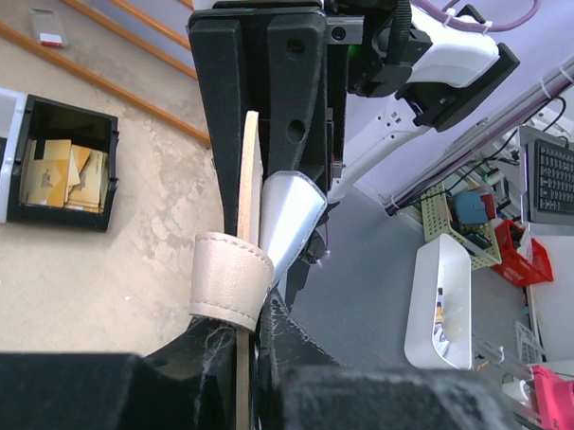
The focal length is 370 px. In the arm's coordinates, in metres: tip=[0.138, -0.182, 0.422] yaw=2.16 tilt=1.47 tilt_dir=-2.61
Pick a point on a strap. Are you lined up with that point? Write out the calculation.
Strap: at (231, 278)
Where the gripper would land if lowered straight down: (103, 425)
Gap right in the image ≈ -0.025 m (measured parallel to the ground, though from here the point appears right of the landing spot)
Gap up in the image ≈ -0.017 m (measured parallel to the ground, though from here the point appears above the landing spot)
Image right, in the arm's axes = (cos(yaw), sin(yaw)) = (cos(2.16), sin(2.16)) = (-0.556, 0.831)
Image up, in the arm's axes = (-sin(yaw), cos(yaw)) = (-0.831, -0.556)
Move = gap right · image right + gap up · image up = -0.025 · (-0.556, 0.831) + (-0.017) · (-0.831, -0.556) = (0.028, -0.011) m
Goal = tip + move = (0.138, -0.182) + (0.028, -0.011) = (0.166, -0.193) m
Length of the move = √(0.028² + (-0.011)²) = 0.030 m
Lined up (within 0.02 m)? 0.030 ≥ 0.02, so no
